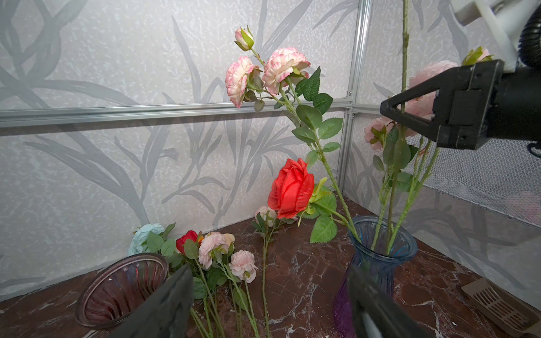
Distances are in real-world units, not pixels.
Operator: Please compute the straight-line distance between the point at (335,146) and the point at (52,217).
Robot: 69.1 centimetres
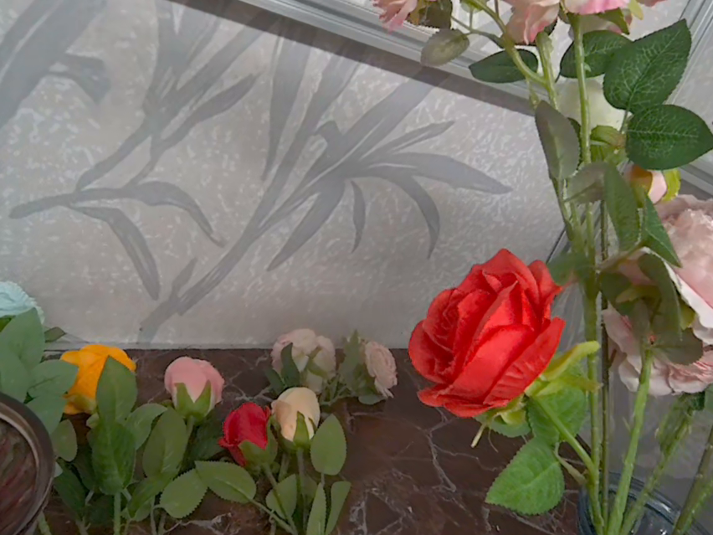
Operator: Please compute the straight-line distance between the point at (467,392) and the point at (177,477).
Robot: 32.3 centimetres
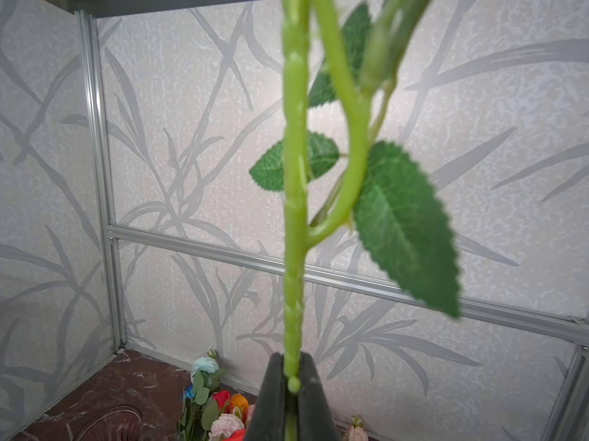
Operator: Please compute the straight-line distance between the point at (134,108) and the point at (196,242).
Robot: 39.1 centimetres
